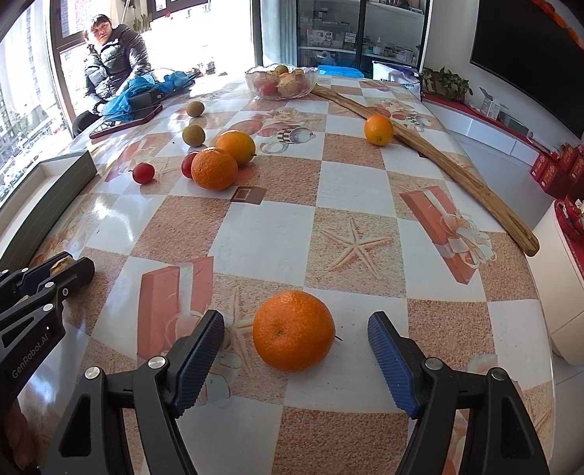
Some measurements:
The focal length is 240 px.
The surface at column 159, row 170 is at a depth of 21.8 centimeters.
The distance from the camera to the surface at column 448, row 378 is 5.7 centimeters.
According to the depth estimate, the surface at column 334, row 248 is 15.2 centimeters from the camera.
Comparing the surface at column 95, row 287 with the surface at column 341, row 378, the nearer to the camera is the surface at column 341, row 378.
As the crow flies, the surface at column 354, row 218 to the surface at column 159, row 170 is 19.7 centimeters.
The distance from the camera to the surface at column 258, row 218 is 17.0 centimeters.
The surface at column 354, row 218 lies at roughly 17.0 centimeters from the camera.
